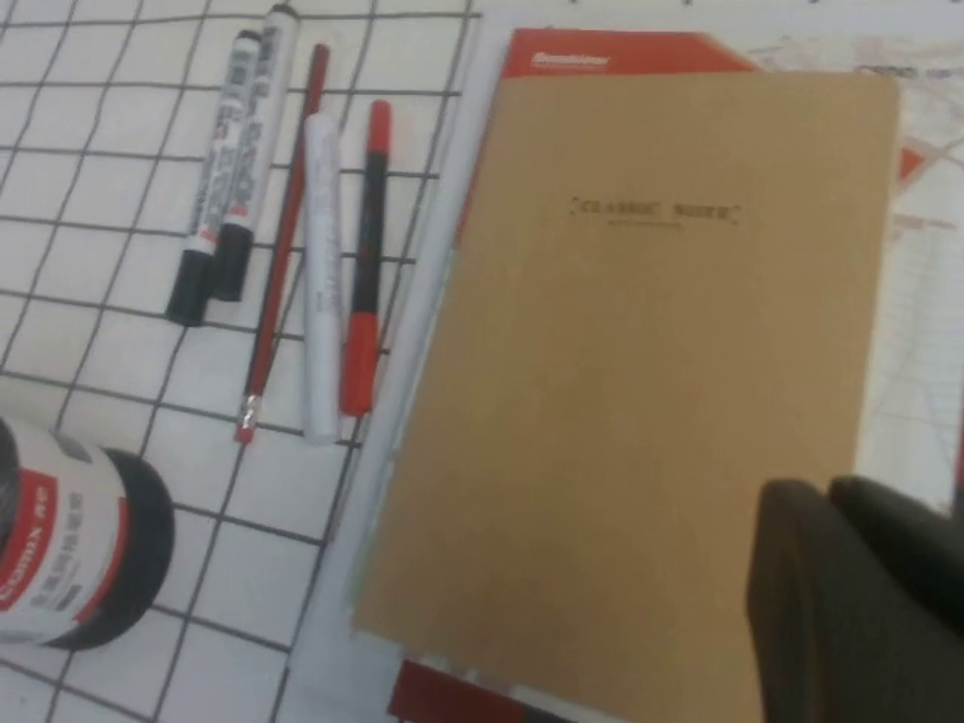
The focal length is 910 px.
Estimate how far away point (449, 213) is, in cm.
36.9
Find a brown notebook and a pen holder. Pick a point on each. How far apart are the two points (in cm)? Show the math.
Brown notebook: pixel (648, 378), depth ≈ 30.2 cm
Pen holder: pixel (68, 550), depth ≈ 30.8 cm
Difference across the image ≈ 20.2 cm
Depth difference = 30.8 − 30.2 = 0.6 cm
Straight-line distance = √(difference across the image² + depth difference²) = √(20.2² + 0.6²) = 20.2 cm
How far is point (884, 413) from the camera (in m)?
0.282
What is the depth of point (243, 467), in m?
0.364
